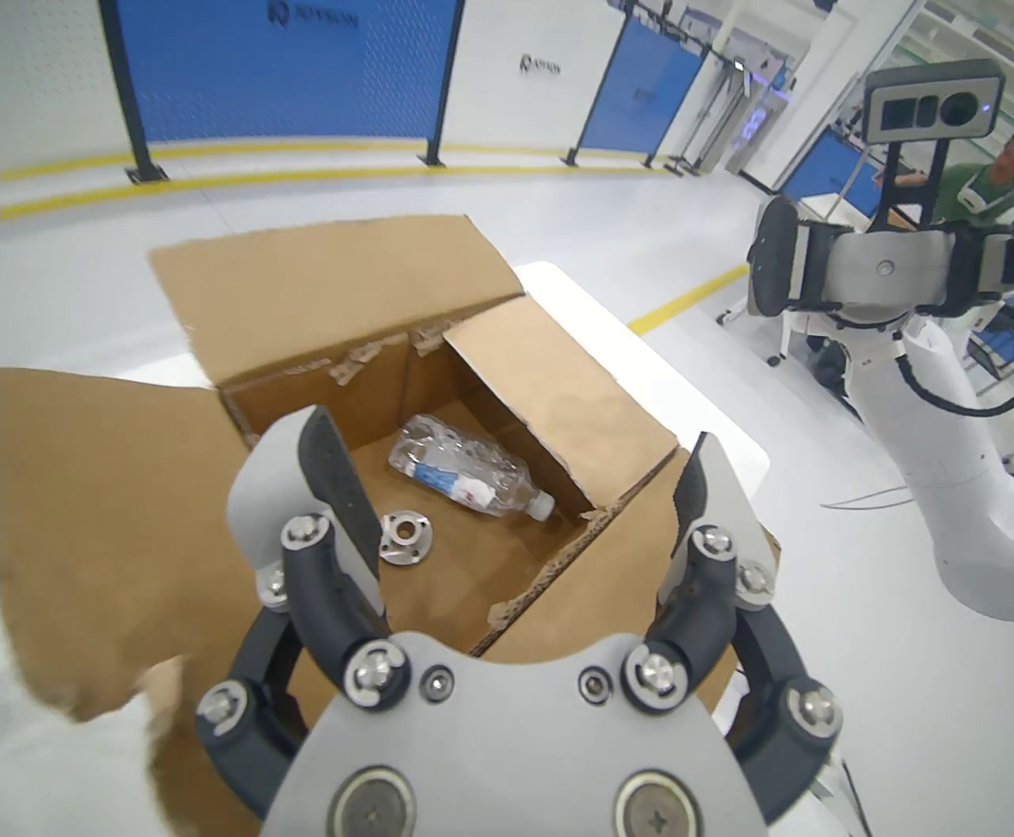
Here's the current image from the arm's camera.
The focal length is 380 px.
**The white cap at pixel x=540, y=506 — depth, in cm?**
Estimated at 40.4cm.

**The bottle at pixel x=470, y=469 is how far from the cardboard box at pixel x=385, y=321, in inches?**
About 6.8in apart.

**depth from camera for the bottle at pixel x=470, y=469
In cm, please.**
Somewhere near 40.4cm.

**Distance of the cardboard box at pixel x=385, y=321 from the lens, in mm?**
The camera is 321mm from the cardboard box at pixel x=385, y=321.

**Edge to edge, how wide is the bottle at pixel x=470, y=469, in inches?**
I'd put it at 3.0in.

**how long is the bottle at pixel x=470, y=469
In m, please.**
That's around 0.182m.

